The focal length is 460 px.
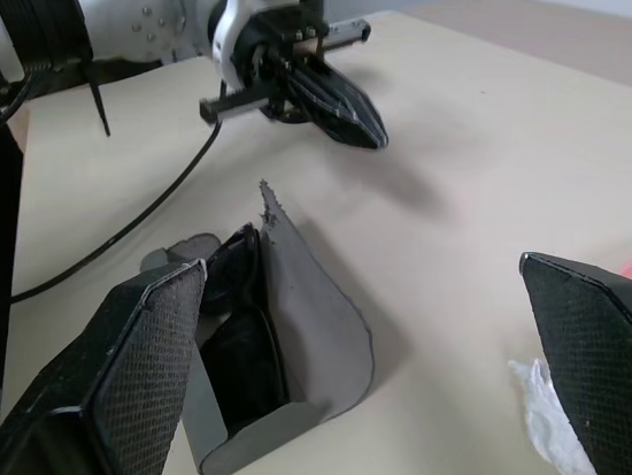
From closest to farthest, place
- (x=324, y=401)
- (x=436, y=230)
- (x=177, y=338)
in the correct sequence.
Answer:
(x=177, y=338)
(x=324, y=401)
(x=436, y=230)

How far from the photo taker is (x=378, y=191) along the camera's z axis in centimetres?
37.6

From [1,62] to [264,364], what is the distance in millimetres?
219

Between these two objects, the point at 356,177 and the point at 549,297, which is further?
the point at 356,177

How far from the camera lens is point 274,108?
29.4 cm

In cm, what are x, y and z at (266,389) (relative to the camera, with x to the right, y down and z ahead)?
(-2.5, 7.8, 23.0)

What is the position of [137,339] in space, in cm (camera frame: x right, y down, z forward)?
(-2.7, 1.5, 6.7)

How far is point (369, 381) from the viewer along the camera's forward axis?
9.15 inches

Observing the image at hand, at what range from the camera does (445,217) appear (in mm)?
341

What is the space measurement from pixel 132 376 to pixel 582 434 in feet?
0.25

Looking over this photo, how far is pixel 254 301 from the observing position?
277 mm

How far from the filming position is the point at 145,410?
0.07m

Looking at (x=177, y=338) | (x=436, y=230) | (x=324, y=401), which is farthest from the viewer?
(x=436, y=230)

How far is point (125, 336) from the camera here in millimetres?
66

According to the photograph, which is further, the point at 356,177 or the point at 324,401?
the point at 356,177

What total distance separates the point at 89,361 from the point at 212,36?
0.874ft

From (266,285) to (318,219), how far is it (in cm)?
8.4

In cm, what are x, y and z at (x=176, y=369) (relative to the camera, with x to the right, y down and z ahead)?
(-2.5, 2.4, 8.1)

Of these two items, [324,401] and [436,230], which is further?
[436,230]

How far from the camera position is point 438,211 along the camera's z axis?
0.35 meters

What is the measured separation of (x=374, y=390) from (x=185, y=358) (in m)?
0.17

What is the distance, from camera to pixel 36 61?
260 millimetres

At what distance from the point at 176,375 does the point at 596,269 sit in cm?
7.7
